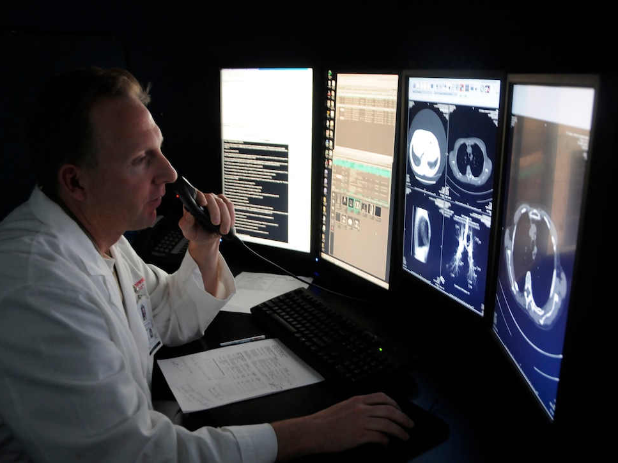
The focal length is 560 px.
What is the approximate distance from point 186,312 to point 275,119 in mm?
652

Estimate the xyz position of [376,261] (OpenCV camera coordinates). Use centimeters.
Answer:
(18, 8, 147)

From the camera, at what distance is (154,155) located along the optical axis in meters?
1.16

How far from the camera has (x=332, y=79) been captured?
152cm

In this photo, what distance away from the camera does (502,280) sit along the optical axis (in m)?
0.99

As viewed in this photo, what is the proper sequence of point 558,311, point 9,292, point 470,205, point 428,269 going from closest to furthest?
point 558,311, point 9,292, point 470,205, point 428,269

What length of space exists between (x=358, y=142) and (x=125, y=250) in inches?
25.3

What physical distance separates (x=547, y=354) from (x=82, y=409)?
0.68 meters

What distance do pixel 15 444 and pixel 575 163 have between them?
3.10 ft

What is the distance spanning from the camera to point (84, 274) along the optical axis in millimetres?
1001

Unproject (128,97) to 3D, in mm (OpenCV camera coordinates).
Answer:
(-349, -259, 1091)

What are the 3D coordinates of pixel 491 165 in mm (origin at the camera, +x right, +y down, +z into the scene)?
(336, -122, 1036)

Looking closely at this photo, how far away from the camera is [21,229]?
3.32 feet

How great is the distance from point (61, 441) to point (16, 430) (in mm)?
73

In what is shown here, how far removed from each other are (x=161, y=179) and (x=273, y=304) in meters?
0.46

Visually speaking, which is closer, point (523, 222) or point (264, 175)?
point (523, 222)

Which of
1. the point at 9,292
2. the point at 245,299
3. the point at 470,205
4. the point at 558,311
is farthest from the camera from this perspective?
the point at 245,299

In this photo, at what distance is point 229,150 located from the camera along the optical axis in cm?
182

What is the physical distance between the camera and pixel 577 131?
665 millimetres

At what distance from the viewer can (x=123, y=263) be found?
1309mm

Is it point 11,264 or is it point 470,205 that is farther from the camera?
point 470,205

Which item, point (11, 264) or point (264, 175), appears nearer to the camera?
point (11, 264)

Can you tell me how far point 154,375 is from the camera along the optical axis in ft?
3.96
